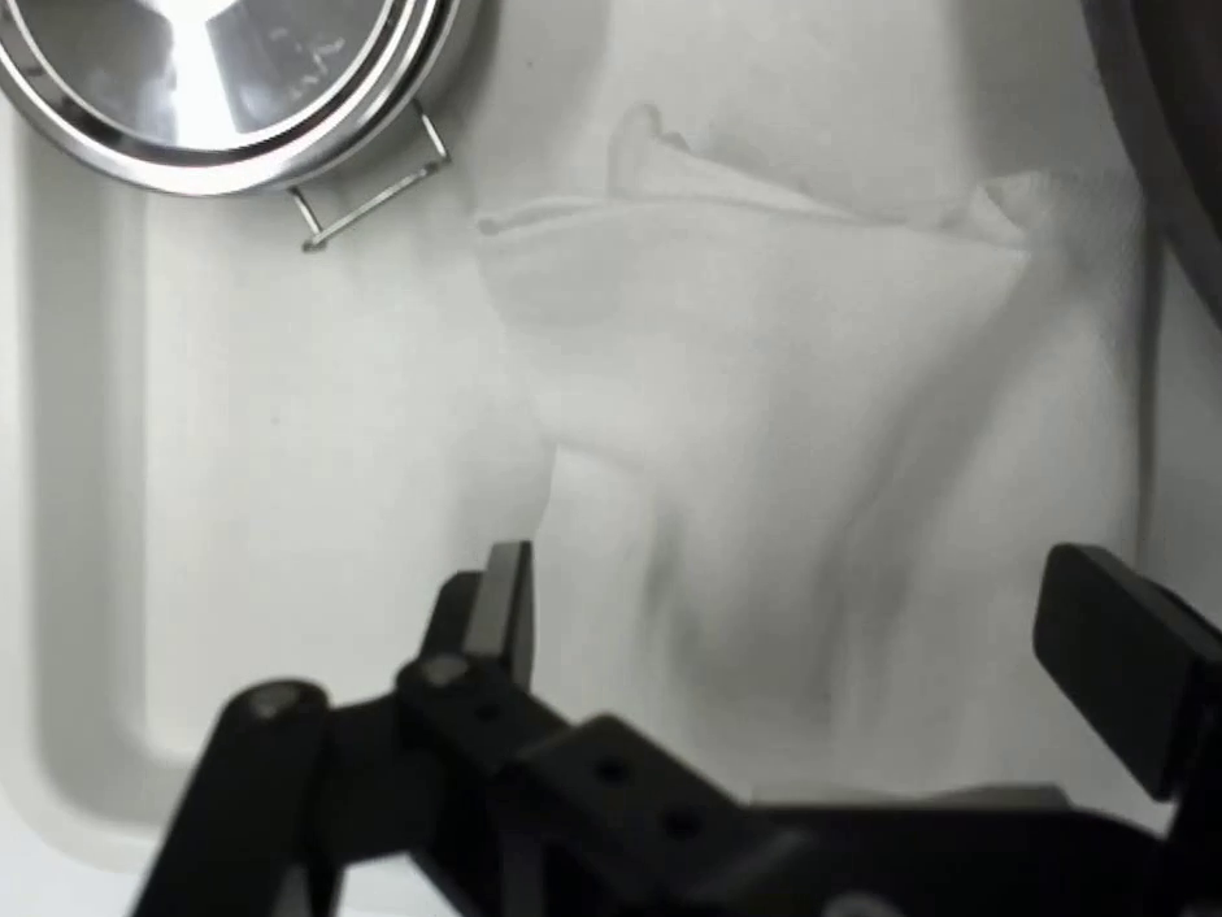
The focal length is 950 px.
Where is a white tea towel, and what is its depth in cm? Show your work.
Location: (836, 385)
Edge pixels: (557, 449), (1138, 455)
Size in pixels = sqrt((1138 - 557)**2 + (455 - 449)**2) = 581 px
Actual size ~ 11.6 cm
Depth = focal length * actual size / size in pixels = 950 * 11.6 / 581 = 19.0 cm
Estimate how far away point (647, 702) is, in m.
0.203
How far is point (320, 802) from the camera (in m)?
0.099
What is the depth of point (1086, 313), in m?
0.181
